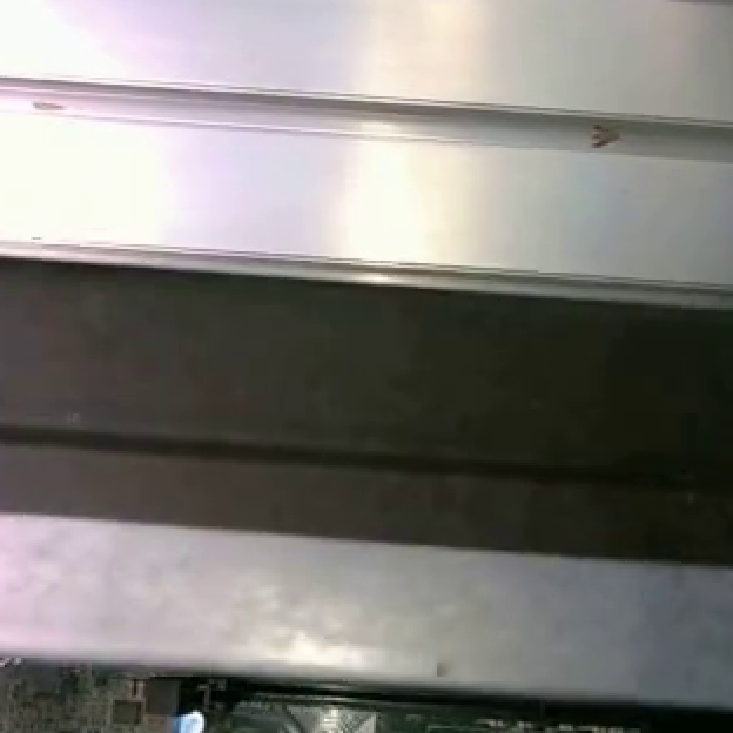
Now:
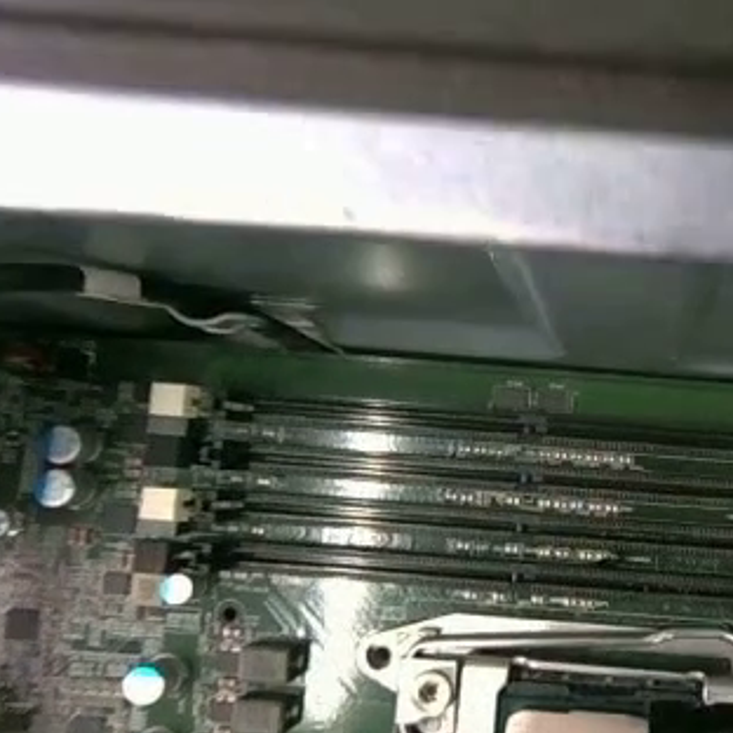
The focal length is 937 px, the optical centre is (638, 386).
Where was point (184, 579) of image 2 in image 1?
[197, 715]
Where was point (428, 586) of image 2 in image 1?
[452, 714]
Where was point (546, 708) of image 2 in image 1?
out of view
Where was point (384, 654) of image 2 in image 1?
out of view
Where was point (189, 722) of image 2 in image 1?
out of view
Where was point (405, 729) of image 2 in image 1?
out of view
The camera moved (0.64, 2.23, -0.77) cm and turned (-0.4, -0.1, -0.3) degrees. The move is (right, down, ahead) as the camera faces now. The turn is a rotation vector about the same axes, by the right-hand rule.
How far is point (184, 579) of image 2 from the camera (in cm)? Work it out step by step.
Same point in image 1: (197, 715)
Lens distortion: small
With the camera's turn undone = (197, 715) rotated by (0.4, 0.1, 0.3) degrees = (198, 705)
Parallax in y = 705 − 579 = 126 px
Pixels from centre = 705 − 386 = 319 px
Depth = (focal length × move down − pixels from centre × move ahead) ÷ parallax = (937 × 2.23 − 319 × (-0.77)) ÷ 126 = (2089.51 − (-245.63)) ÷ 126 = 2335.14 ÷ 126 = 18.5 cm
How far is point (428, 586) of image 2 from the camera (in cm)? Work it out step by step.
Same point in image 1: (452, 714)
Lens distortion: small
With the camera's turn undone = (452, 714) rotated by (0.4, 0.1, 0.3) degrees = (452, 706)
Parallax in y = 706 − 586 = 120 px
Pixels from centre = 706 − 386 = 320 px
Depth = (focal length × move down − pixels from centre × move ahead) ÷ parallax = (937 × 2.23 − 320 × (-0.77)) ÷ 120 = (2089.51 − (-246.4)) ÷ 120 = 2335.91 ÷ 120 = 19.5 cm
